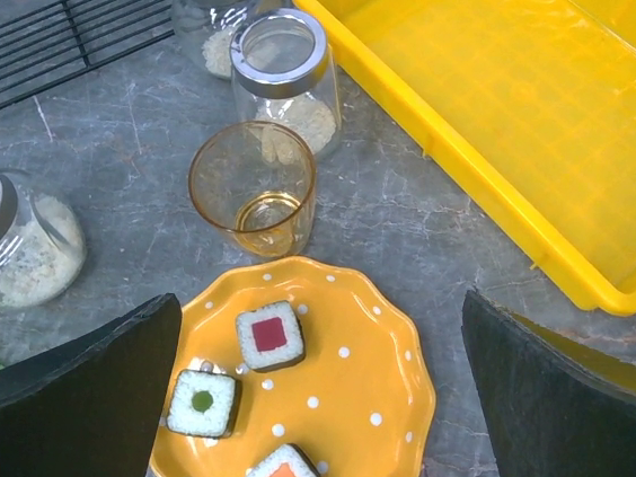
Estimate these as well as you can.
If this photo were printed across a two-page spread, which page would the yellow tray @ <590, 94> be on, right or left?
Right.
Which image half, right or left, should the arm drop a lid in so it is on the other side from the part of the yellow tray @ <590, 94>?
Left.
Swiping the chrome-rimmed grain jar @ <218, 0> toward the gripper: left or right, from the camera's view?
Right.
